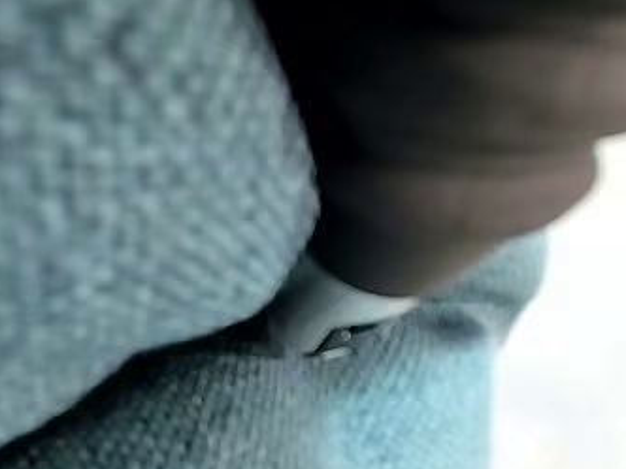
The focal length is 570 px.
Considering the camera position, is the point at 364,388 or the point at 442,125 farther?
the point at 364,388

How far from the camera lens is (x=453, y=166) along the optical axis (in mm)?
64

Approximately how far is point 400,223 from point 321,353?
1.23 inches

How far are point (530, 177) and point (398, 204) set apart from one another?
0.045 feet

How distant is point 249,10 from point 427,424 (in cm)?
7.5

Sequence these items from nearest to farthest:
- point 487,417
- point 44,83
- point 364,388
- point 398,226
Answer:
1. point 44,83
2. point 398,226
3. point 364,388
4. point 487,417

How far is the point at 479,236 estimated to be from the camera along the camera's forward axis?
69 millimetres

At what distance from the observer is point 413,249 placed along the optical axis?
0.070 metres

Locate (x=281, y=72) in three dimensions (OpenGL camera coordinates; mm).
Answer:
(-4, 17, -62)

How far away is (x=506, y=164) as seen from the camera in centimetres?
6.4

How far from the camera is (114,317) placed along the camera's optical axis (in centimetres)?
5.9

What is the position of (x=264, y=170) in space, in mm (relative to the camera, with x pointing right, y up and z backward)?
(-5, 7, -63)

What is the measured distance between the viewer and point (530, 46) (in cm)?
5.6

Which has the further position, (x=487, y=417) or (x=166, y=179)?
(x=487, y=417)

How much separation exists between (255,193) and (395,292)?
2.4cm

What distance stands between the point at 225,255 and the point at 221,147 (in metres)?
0.013

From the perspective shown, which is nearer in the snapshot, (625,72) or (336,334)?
(625,72)

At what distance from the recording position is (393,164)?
0.064m

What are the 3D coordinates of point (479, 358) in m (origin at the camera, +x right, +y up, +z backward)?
(0.032, -0.024, -0.116)

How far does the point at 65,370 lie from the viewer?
60mm

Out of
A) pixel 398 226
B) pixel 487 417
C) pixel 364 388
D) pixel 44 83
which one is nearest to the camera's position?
pixel 44 83

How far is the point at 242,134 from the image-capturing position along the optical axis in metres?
0.059
